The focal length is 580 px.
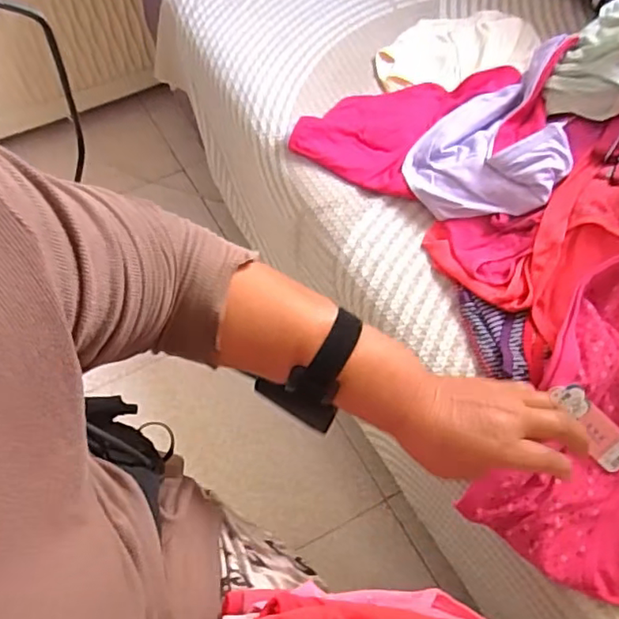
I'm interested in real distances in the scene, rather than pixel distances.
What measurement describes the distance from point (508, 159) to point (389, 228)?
0.139 metres

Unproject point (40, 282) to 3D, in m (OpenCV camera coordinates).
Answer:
(-0.109, -0.010, 0.237)

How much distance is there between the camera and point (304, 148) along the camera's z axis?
0.713 meters

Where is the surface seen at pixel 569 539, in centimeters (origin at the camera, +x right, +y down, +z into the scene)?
(21.7, 19.3, 46.1)

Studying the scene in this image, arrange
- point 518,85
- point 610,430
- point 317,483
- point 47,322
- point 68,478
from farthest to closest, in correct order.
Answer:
1. point 317,483
2. point 518,85
3. point 610,430
4. point 68,478
5. point 47,322

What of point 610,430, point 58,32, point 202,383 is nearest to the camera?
point 610,430

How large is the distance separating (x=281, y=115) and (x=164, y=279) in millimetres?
479

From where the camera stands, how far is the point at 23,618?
8.76 inches

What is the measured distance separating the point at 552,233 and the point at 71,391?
0.481m

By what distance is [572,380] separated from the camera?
18.67 inches

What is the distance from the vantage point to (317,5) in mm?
880

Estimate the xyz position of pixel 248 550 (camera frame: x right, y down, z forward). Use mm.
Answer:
(-48, 192, 436)

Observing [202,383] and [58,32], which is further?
[58,32]

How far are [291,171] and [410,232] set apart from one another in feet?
0.550

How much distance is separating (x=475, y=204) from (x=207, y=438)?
55.2 centimetres

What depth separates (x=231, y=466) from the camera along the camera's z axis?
892mm

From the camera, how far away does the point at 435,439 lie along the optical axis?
407mm

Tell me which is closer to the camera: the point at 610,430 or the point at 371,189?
the point at 610,430

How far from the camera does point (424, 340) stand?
57.7cm

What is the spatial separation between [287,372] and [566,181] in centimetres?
37.9

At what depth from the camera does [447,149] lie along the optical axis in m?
0.663

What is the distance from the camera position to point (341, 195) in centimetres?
68.2

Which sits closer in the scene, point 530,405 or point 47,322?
point 47,322
